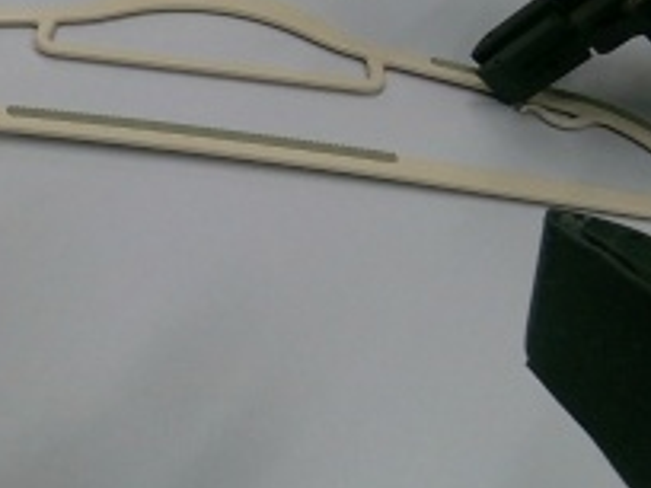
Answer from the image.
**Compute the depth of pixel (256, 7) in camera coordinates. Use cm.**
32.9

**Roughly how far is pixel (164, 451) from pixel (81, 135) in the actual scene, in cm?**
12.6

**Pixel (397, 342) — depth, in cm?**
22.2

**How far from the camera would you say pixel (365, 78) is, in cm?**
31.4

